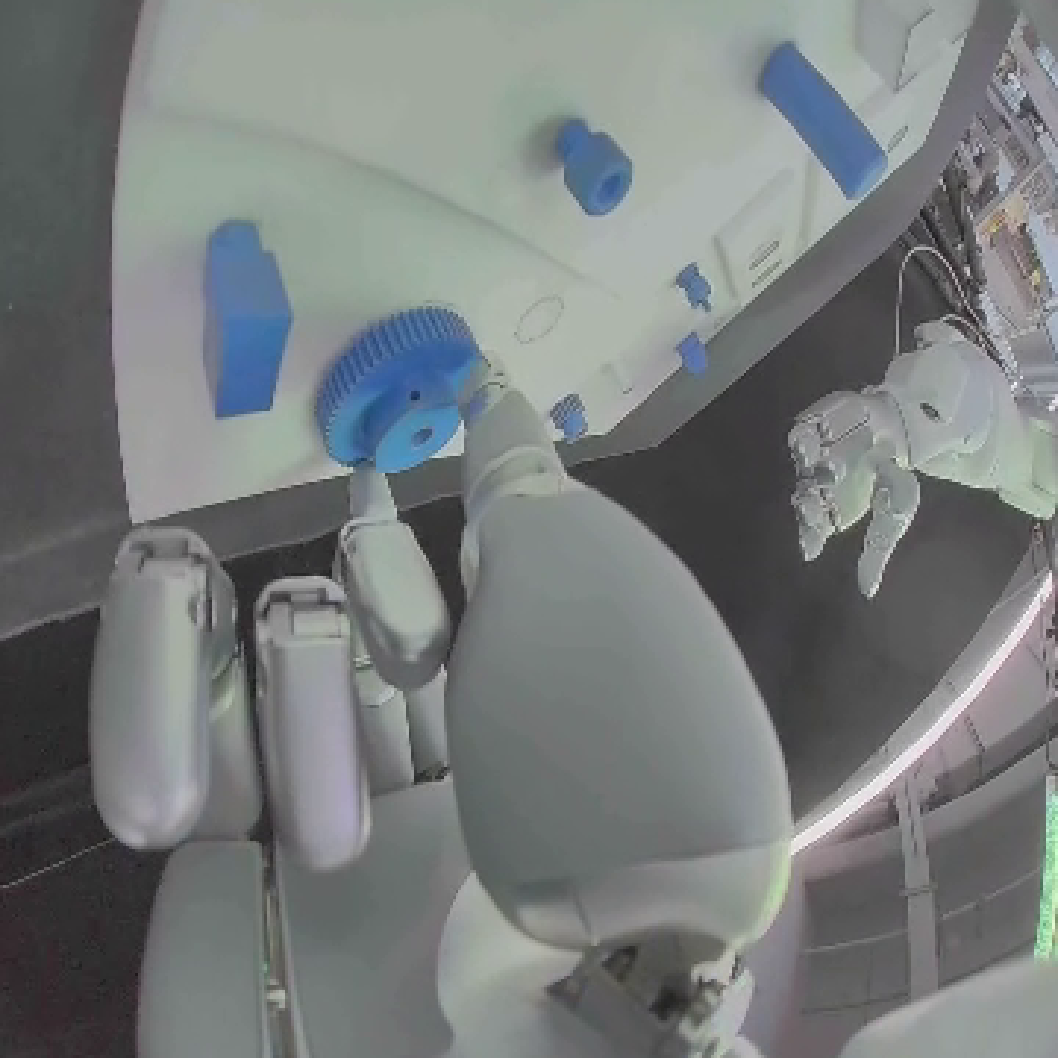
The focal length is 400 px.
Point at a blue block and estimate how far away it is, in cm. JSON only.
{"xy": [242, 318], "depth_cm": 5.2}
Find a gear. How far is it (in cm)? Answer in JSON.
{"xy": [398, 386], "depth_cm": 11.4}
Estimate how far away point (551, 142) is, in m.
0.067
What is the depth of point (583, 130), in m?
0.063
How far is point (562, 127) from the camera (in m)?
0.065
